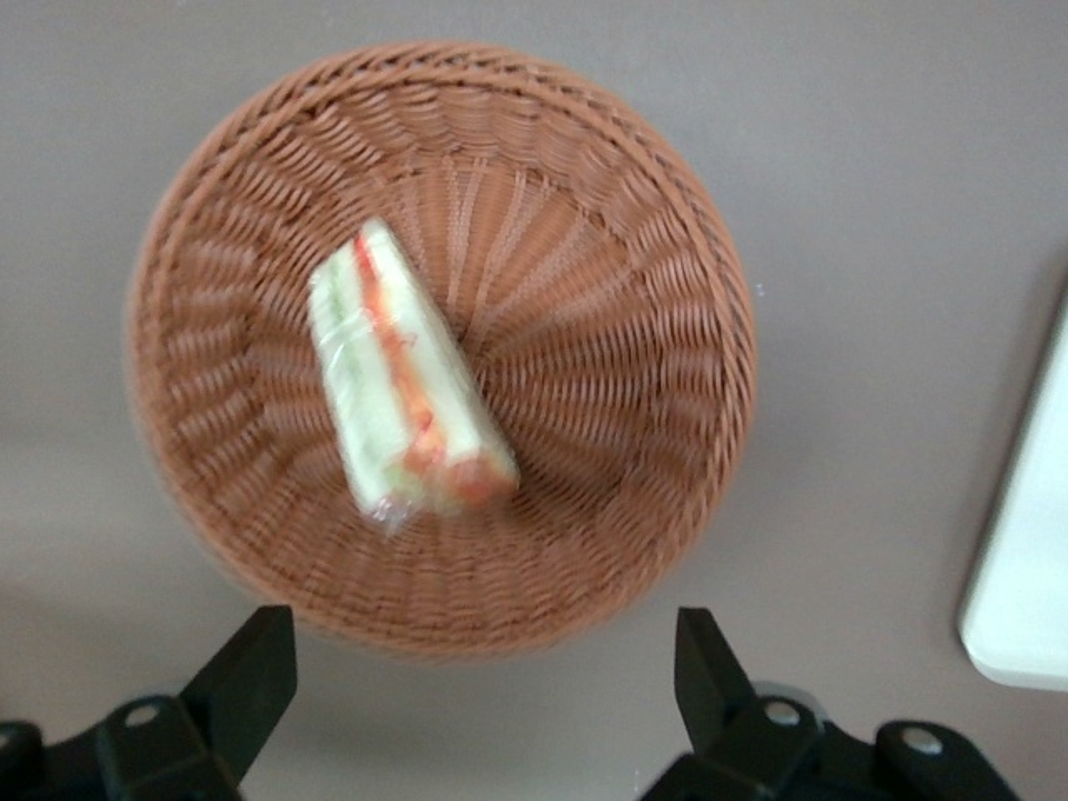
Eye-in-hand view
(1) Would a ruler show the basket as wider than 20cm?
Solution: yep
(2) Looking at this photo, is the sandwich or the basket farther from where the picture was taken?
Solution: the basket
